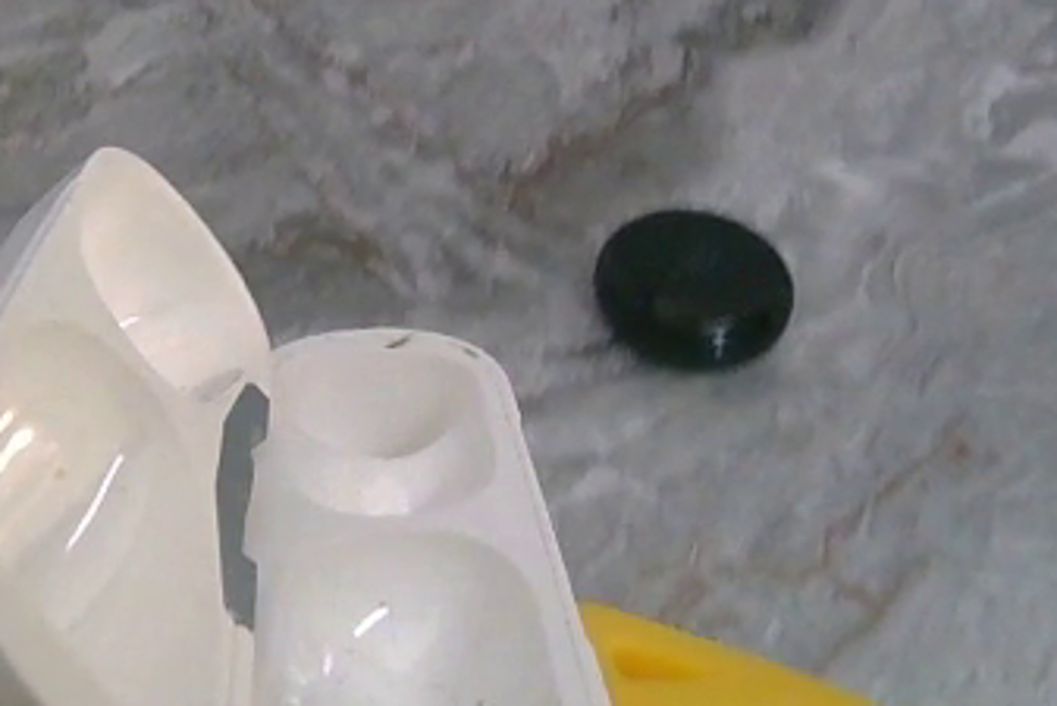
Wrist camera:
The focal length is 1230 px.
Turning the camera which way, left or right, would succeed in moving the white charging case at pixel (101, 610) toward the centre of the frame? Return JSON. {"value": "left"}
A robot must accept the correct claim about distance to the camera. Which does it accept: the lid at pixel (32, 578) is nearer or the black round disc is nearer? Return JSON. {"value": "the lid is nearer"}
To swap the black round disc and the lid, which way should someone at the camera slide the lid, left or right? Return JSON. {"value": "right"}
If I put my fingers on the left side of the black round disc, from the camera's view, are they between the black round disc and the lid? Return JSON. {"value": "yes"}
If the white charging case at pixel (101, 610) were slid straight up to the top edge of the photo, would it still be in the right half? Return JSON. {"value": "no"}
